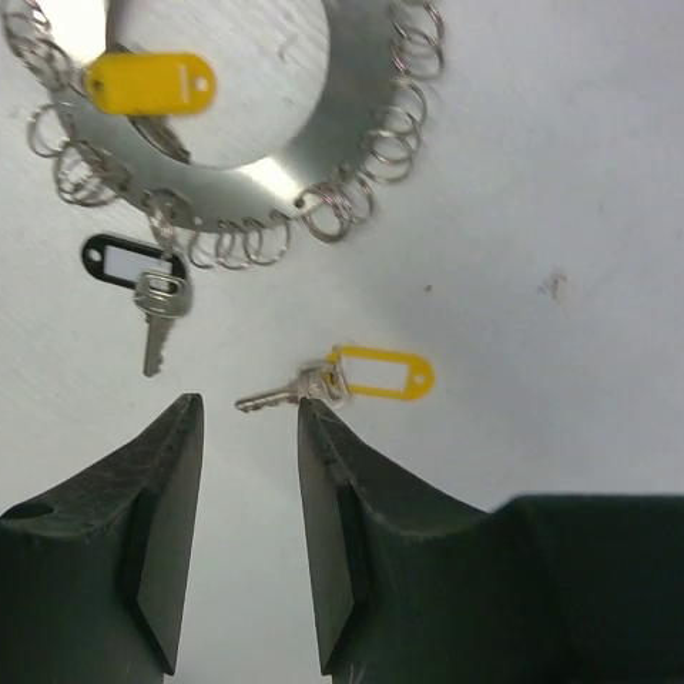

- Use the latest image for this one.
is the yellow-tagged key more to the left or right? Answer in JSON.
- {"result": "left"}
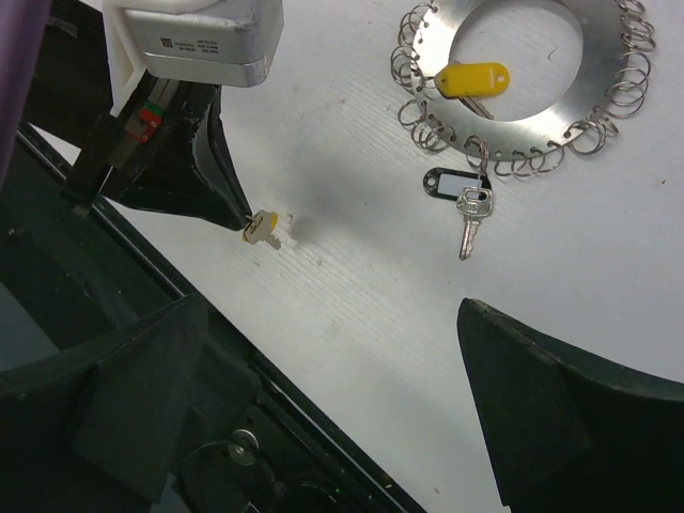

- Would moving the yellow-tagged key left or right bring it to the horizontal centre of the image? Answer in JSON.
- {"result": "left"}
